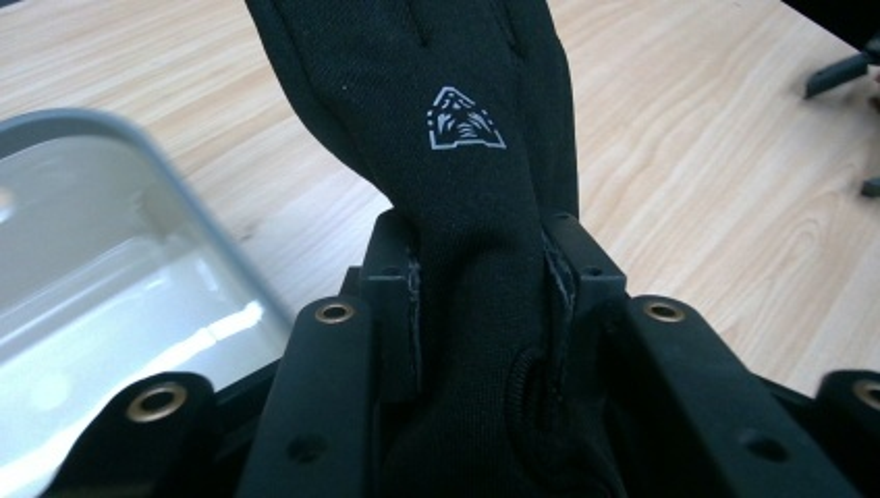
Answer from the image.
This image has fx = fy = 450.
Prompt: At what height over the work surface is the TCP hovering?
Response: The tips are 13.8 cm up.

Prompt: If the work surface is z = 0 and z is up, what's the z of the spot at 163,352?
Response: It's 0.0 cm up.

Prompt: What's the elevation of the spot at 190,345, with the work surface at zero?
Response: It's 0.0 cm up.

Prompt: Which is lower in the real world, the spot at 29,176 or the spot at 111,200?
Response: It's the spot at 111,200.

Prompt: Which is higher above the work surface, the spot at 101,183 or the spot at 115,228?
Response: The spot at 101,183 is higher.

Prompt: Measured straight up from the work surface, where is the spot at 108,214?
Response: Its height is 2.8 cm.

